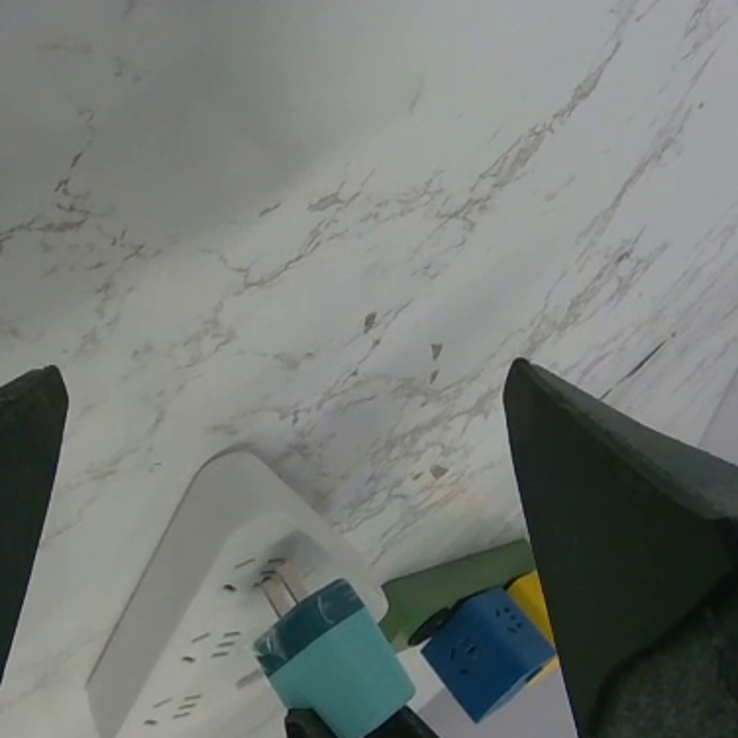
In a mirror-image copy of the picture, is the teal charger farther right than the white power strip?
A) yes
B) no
B
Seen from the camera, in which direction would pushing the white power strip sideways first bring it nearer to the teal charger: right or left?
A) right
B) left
A
